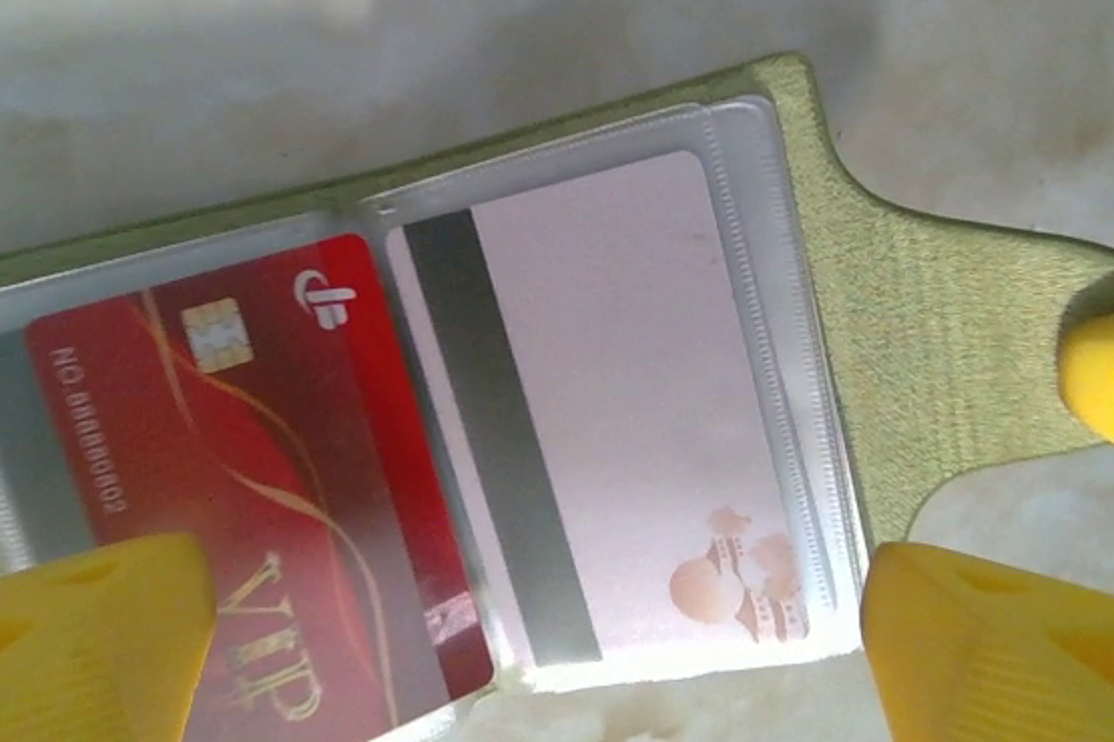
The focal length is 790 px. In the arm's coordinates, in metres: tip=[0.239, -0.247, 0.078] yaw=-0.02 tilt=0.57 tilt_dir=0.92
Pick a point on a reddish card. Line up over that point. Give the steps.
Reddish card: at (233, 406)
Going straight down, the gripper lands at: (440, 485)
Error right in the picture ≈ -0.034 m
Error up in the picture ≈ 0.015 m
Picture right, in the arm's axes = (cos(yaw), sin(yaw)) = (cos(-0.02), sin(-0.02)) = (1.000, -0.020)
Picture up, in the arm's axes = (-sin(yaw), cos(yaw)) = (0.020, 1.000)
Move = error right × picture right + error up × picture up = -0.034 × (1.000, -0.020) + 0.015 × (0.020, 1.000) = (-0.034, 0.016) m
Target = tip + move = (0.239, -0.247) + (-0.034, 0.016) = (0.205, -0.231) m
Length of the move = √((-0.034)² + 0.016²) = 0.038 m
Lined up already (within 0.02 m)? 0.038 ≥ 0.02, so no
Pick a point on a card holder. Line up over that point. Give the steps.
Card holder: at (599, 293)
Going straight down, the gripper lands at: (440, 485)
Error right in the picture ≈ 0.020 m
Error up in the picture ≈ 0.033 m
Picture right, in the arm's axes = (cos(yaw), sin(yaw)) = (cos(-0.02), sin(-0.02)) = (1.000, -0.020)
Picture up, in the arm's axes = (-sin(yaw), cos(yaw)) = (0.020, 1.000)
Move = error right × picture right + error up × picture up = 0.020 × (1.000, -0.020) + 0.033 × (0.020, 1.000) = (0.021, 0.033) m
Target = tip + move = (0.239, -0.247) + (0.021, 0.033) = (0.260, -0.214) m
Length of the move = √(0.021² + 0.033²) = 0.039 m
Lined up already (within 0.02 m)? 0.039 ≥ 0.02, so no
